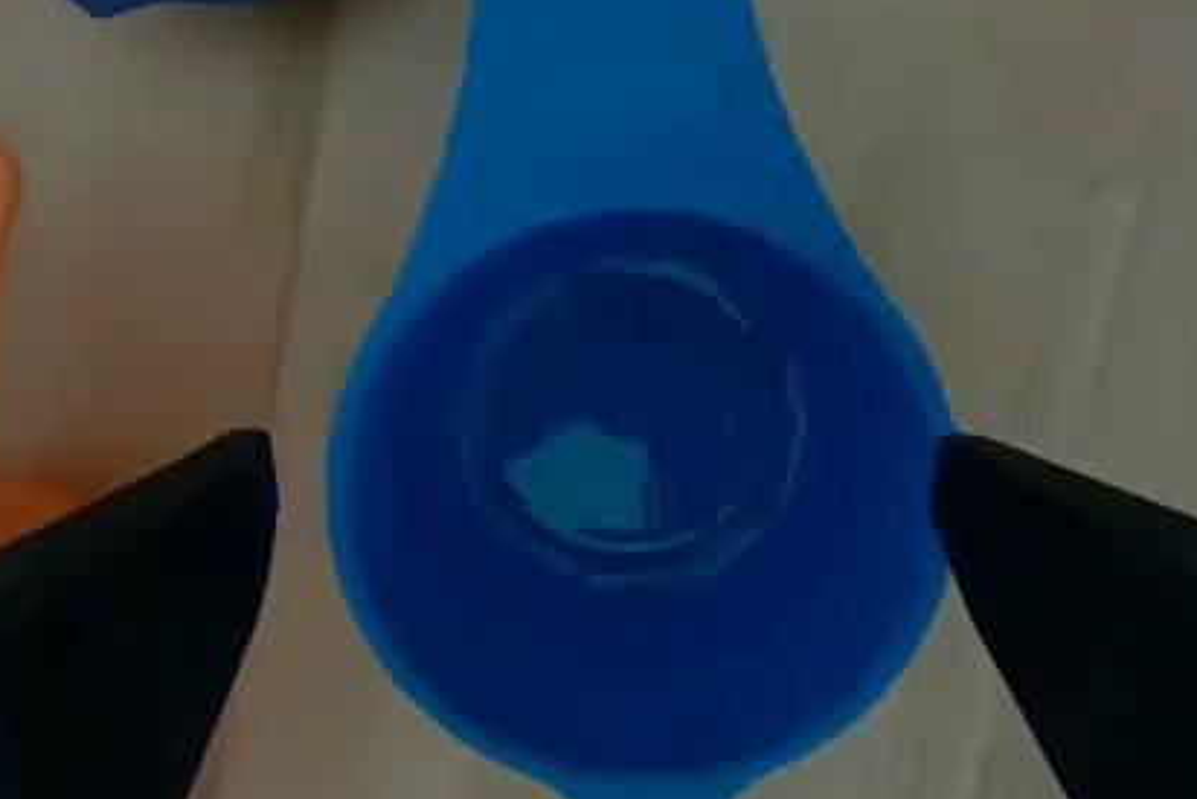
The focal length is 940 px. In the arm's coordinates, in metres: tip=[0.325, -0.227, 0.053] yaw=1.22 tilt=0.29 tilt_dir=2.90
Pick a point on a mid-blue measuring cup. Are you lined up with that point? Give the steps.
Mid-blue measuring cup: at (643, 419)
Where the gripper would land: (608, 409)
Error right in the picture ~ 0.006 m
Error up in the picture ~ -0.001 m
Picture right, in the arm's axes = (cos(yaw), sin(yaw)) = (cos(1.22), sin(1.22)) = (0.344, 0.939)
Picture up, in the arm's axes = (-sin(yaw), cos(yaw)) = (-0.939, 0.344)
Move = error right * picture right + error up * picture up = 0.006 * (0.344, 0.939) + (-0.001) * (-0.939, 0.344) = (0.003, 0.005) m
Goal = tip + move = (0.325, -0.227) + (0.003, 0.005) = (0.328, -0.222) m
Distance to move = sqrt(0.003**2 + 0.005**2) = 0.006 m
Lined up (within 0.02 m)? 0.006 < 0.02, so yes
